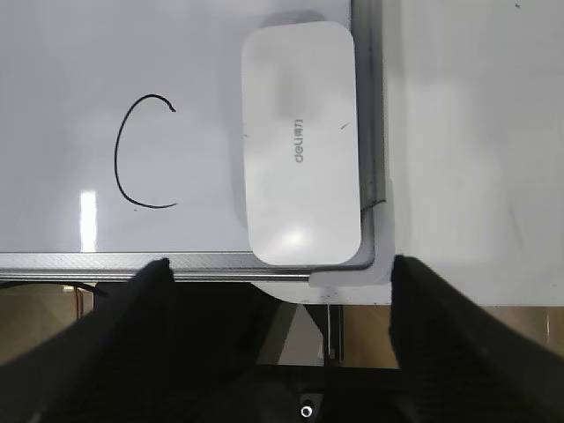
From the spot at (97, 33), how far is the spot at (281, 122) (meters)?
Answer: It's about 0.146 meters.
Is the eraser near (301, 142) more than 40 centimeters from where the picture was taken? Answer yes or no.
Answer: no
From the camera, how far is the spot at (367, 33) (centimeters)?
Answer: It's 26.0 centimeters away.
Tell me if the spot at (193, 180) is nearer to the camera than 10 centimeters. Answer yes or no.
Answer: no
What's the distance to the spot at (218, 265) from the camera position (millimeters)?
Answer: Looks like 270 millimeters.
